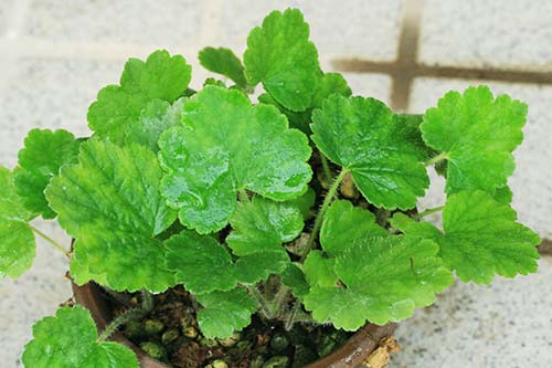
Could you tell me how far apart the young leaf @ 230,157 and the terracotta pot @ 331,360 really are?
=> Somewhere around 0.085m.
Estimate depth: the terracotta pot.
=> Close to 0.486m.
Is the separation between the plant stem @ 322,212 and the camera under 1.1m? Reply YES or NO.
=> YES
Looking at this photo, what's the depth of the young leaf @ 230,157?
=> I'd say 0.465m.
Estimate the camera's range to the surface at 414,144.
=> Roughly 0.494m.
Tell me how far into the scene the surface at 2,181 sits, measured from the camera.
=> Maybe 0.505m.
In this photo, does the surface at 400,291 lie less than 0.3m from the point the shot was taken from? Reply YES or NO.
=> NO
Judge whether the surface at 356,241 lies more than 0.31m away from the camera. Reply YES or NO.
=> YES
